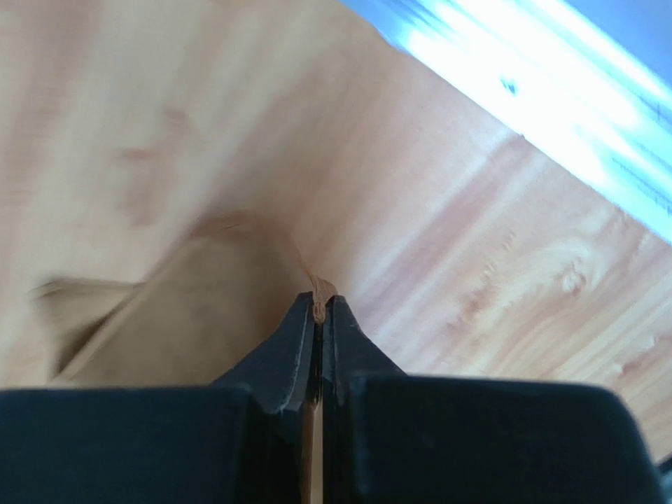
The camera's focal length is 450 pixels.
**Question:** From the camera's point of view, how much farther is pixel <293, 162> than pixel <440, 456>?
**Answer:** 24.7 cm

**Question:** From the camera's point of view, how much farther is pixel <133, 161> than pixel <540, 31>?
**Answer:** 4.3 cm

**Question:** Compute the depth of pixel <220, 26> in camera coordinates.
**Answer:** 24.9 cm

